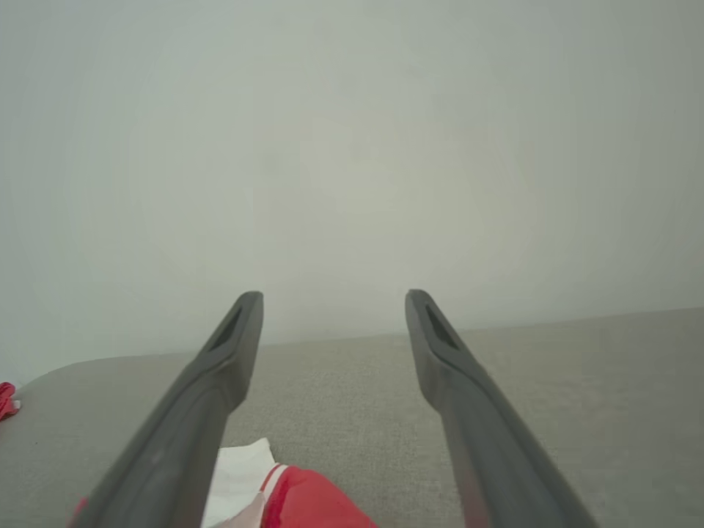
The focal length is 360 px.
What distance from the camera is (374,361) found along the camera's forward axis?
0.389 m

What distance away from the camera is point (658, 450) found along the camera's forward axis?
8.99 inches

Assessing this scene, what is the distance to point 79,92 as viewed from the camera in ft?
1.912

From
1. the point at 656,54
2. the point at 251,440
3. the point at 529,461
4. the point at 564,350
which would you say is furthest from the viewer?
the point at 656,54

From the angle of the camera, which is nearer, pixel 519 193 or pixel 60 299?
pixel 519 193

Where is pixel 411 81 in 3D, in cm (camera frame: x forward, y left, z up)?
(48.0, -8.0, 24.4)

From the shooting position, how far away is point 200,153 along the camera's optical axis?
0.575 m

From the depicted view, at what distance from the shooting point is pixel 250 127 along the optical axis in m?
0.544

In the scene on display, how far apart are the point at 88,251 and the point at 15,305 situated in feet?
0.970

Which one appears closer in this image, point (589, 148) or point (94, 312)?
point (589, 148)

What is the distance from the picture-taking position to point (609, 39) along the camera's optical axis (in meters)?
0.421

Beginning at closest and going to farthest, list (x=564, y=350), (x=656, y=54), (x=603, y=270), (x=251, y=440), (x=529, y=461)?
(x=529, y=461), (x=251, y=440), (x=564, y=350), (x=656, y=54), (x=603, y=270)

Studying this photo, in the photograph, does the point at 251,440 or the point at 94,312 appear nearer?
the point at 251,440

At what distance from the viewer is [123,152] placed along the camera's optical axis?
604 millimetres

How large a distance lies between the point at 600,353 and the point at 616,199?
0.252m

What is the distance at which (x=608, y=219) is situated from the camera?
0.486m

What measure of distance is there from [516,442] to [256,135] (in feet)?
1.842

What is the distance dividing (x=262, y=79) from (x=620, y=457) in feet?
1.883

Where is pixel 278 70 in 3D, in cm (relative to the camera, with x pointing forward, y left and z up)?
(50.9, 10.5, 27.6)

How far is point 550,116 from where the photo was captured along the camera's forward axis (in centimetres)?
46.1

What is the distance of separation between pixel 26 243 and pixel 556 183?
990 mm

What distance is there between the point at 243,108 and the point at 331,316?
1.185ft

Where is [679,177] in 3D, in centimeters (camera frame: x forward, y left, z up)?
(45.1, -41.9, 11.0)
